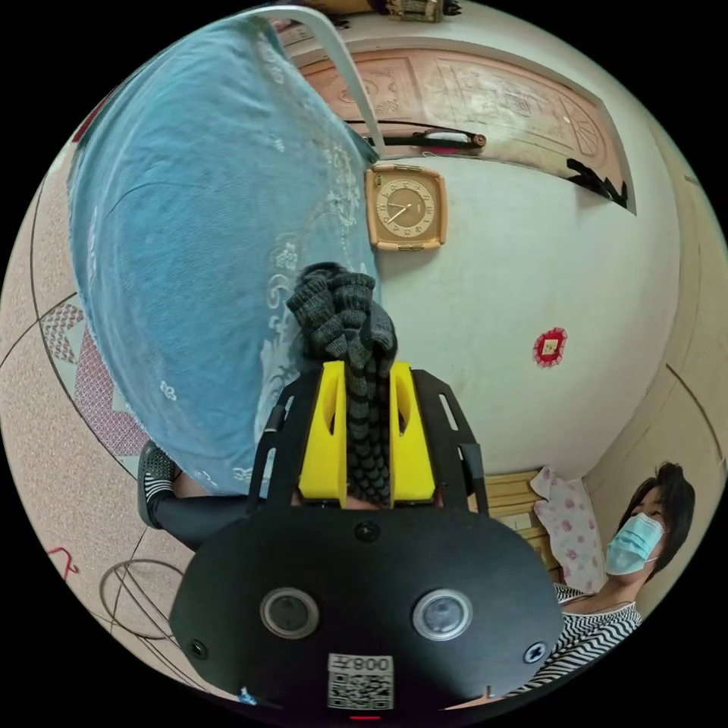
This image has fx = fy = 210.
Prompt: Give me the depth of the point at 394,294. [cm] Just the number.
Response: 112.6

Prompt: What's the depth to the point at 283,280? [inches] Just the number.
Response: 10.6

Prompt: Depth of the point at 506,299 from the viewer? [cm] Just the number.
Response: 100.5

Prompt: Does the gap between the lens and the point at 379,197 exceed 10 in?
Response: Yep.

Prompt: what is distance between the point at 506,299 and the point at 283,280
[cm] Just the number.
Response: 119.1

